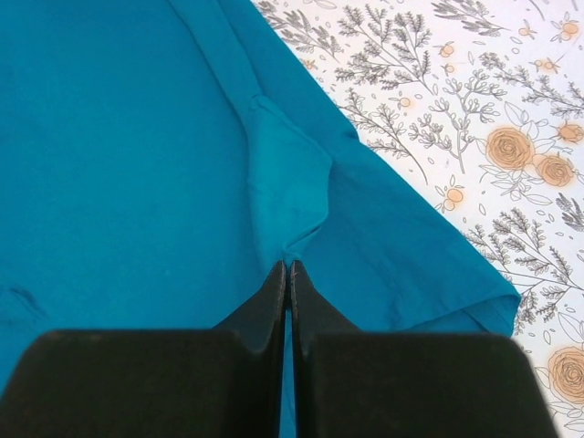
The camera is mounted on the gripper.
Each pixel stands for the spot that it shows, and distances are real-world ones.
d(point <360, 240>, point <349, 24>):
0.21 m
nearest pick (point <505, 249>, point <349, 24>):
point <505, 249>
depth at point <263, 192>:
0.28 m
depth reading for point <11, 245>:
0.30 m
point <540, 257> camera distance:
0.28 m
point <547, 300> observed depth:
0.27 m
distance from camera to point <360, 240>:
0.28 m
